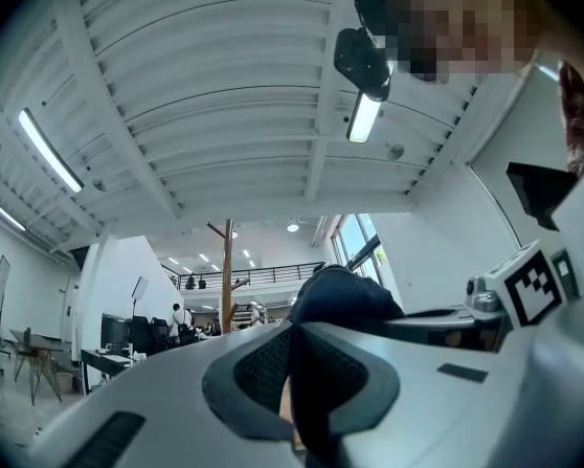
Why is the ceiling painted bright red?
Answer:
The ceiling isn't red; it's white.
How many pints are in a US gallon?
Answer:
8 pints
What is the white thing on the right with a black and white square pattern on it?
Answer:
A printed visual marker
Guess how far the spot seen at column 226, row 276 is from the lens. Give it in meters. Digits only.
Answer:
0.55
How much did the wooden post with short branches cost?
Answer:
I can't tell its price from a photo.
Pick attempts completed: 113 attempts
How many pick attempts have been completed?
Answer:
113 attempts
